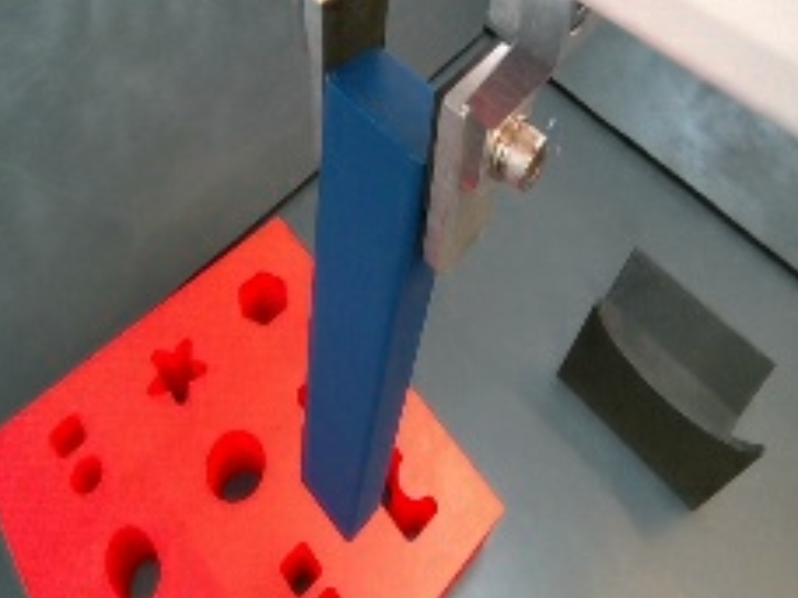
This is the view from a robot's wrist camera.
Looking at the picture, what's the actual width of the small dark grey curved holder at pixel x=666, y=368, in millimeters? 151 mm
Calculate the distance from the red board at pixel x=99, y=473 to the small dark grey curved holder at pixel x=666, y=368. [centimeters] 43 cm
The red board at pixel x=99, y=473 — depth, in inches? 14 in
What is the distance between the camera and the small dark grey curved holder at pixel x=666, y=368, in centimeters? 44 cm
